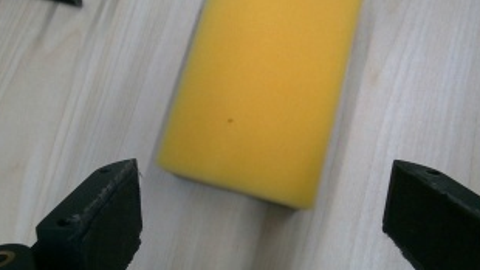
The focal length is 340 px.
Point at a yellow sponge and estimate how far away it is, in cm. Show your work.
Position in the image: (251, 120)
Edge pixels: (188, 57), (338, 93)
Span in the image = sqrt((338 - 188)^2 + (93 - 57)^2) = 154 px
Real span: about 6.9 cm
Distance from the camera = focal length * real span / span in the image = 340 * 6.9 / 154 = 15.2 cm
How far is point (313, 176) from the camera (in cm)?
14.1
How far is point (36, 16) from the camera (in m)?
0.198
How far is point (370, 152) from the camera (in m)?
0.175
